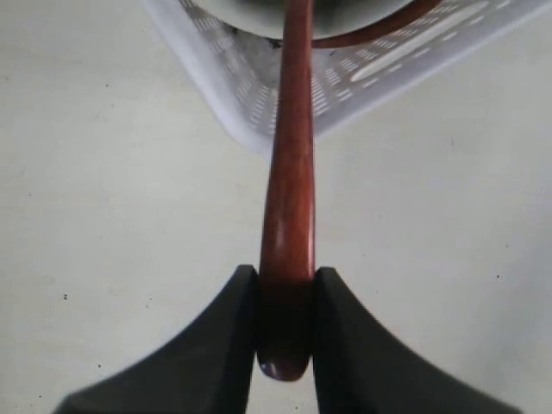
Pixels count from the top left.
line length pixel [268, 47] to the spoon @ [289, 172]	12.6 centimetres
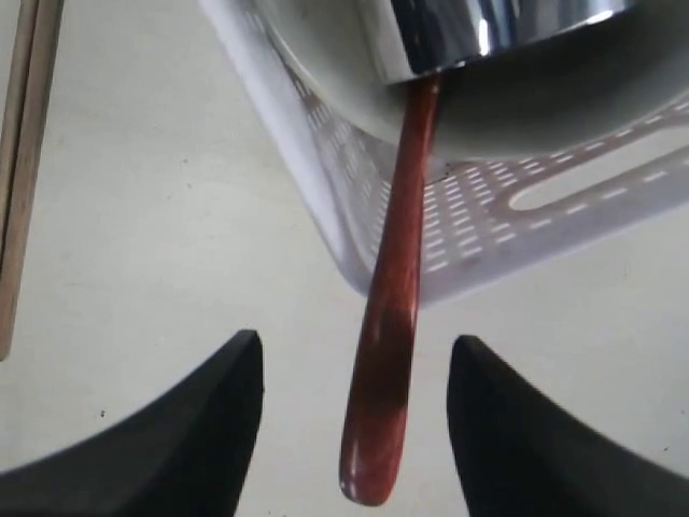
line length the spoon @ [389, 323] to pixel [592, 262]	13.5 centimetres
